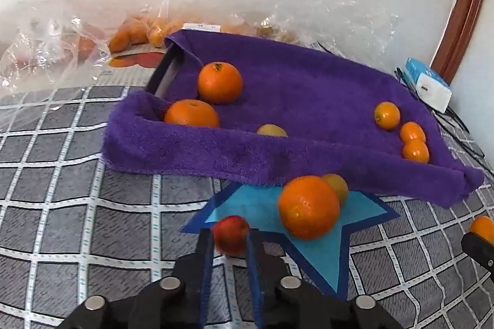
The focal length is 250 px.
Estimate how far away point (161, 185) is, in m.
0.165
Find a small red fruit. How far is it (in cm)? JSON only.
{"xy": [231, 230], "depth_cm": 12.6}
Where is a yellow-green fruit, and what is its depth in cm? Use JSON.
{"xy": [342, 185], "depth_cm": 16.1}
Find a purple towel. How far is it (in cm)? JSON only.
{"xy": [322, 98], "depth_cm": 26.7}
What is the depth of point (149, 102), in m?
0.167
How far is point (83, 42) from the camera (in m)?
0.225
